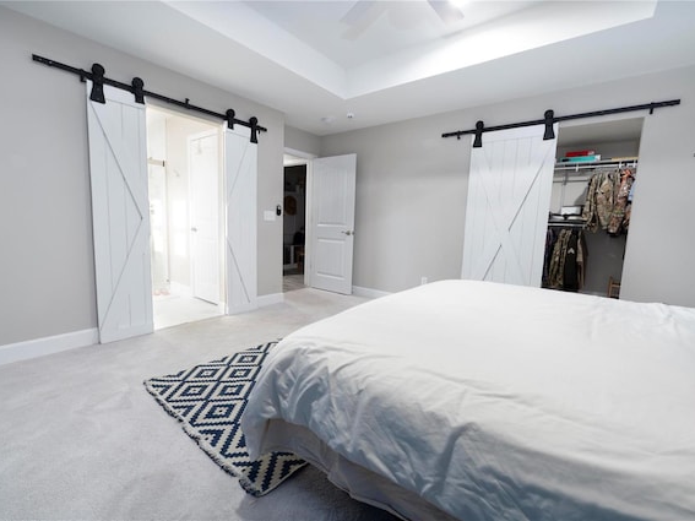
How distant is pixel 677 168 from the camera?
261 centimetres

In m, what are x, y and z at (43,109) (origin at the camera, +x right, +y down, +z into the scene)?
(-2.20, -1.09, 2.22)

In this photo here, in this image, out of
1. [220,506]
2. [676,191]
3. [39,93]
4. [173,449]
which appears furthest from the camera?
[676,191]

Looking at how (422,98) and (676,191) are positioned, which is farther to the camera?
(422,98)

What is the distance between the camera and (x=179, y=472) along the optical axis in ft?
4.34

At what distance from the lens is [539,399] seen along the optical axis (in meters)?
0.76

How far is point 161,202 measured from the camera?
4591 millimetres

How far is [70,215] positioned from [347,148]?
134 inches

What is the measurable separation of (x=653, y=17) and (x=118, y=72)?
393cm

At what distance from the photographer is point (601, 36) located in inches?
86.8

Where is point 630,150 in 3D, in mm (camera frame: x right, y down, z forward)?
(3947, -1537, 4304)

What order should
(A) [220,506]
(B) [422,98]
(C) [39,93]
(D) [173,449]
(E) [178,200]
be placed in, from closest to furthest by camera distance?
(A) [220,506] < (D) [173,449] < (C) [39,93] < (B) [422,98] < (E) [178,200]

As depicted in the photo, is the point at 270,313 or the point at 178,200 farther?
the point at 178,200

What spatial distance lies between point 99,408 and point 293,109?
348 cm

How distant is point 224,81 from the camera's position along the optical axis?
3.08 m

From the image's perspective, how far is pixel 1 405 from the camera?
1.71 meters

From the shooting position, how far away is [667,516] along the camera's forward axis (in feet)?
1.72

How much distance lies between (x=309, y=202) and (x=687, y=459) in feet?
15.7

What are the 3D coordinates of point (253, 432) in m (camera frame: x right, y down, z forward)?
(-0.36, 0.65, 1.17)

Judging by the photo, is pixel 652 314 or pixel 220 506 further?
pixel 652 314

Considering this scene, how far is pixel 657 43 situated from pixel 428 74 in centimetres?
164

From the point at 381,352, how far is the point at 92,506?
1243mm

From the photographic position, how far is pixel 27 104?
2155 mm
